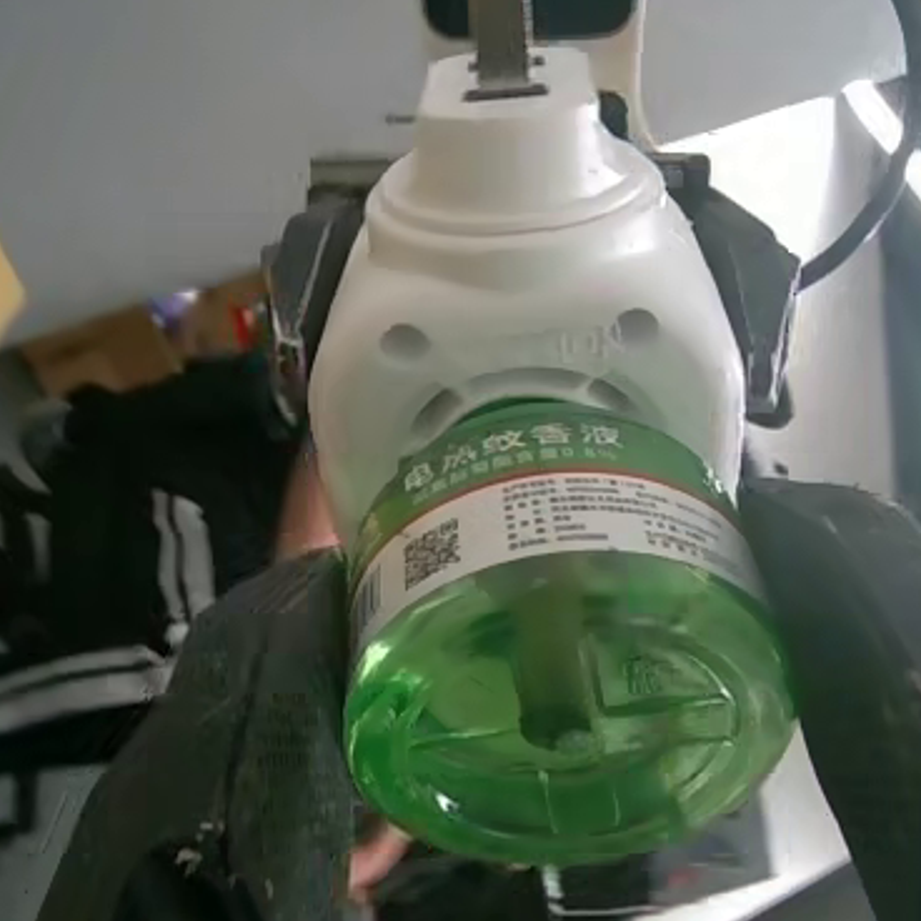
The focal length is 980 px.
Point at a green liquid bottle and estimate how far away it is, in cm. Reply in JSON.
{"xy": [571, 699], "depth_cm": 8.8}
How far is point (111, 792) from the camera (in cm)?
6.9
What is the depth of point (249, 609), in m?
0.087
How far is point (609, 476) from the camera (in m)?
0.088
